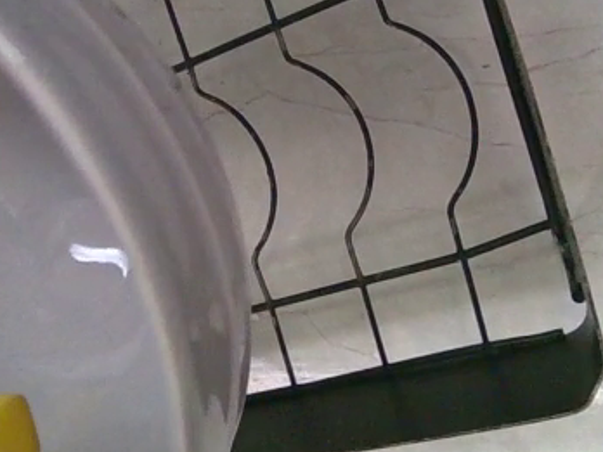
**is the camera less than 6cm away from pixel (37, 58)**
no

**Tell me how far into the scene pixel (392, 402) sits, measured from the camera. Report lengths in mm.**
The camera is 231mm from pixel (392, 402).

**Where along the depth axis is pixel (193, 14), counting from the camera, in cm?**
26cm.

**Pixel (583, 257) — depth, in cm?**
Depth: 23cm.

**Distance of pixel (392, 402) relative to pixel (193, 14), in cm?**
Straight line: 16cm.

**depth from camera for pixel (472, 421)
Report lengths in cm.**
About 20cm.

